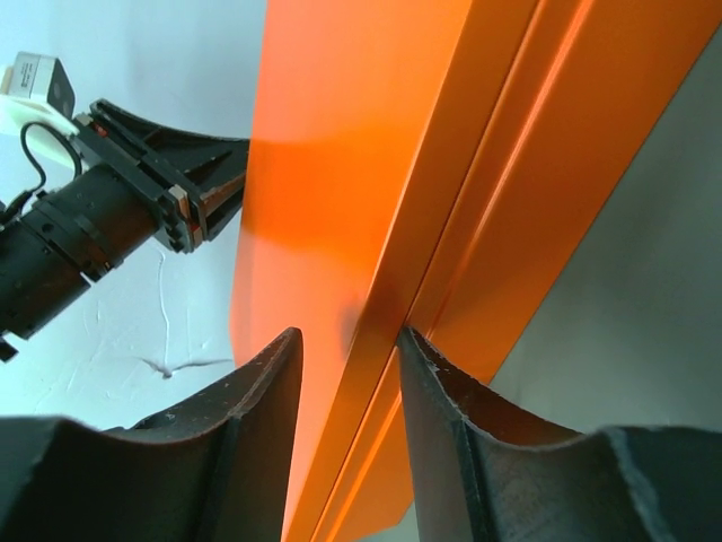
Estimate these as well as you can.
Farther one, the spot at pixel column 174, row 23 or the spot at pixel column 425, row 116?
A: the spot at pixel column 425, row 116
B: the spot at pixel column 174, row 23
B
Farther one, the spot at pixel column 552, row 309 or the spot at pixel column 86, row 60?
A: the spot at pixel column 552, row 309
B: the spot at pixel column 86, row 60
B
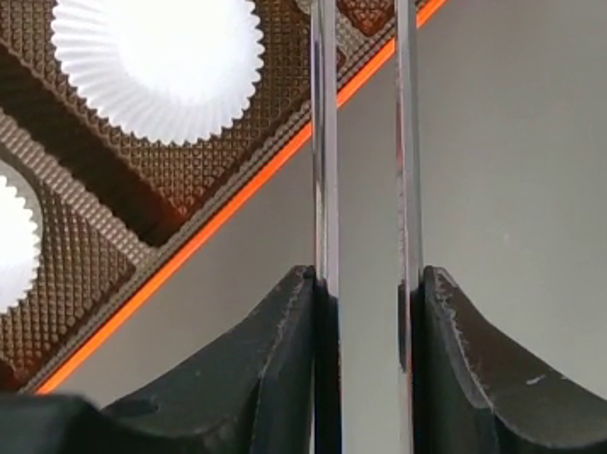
Farther one, the spot at pixel column 124, row 335 or the spot at pixel column 539, row 148?
A: the spot at pixel column 124, row 335
B: the spot at pixel column 539, row 148
A
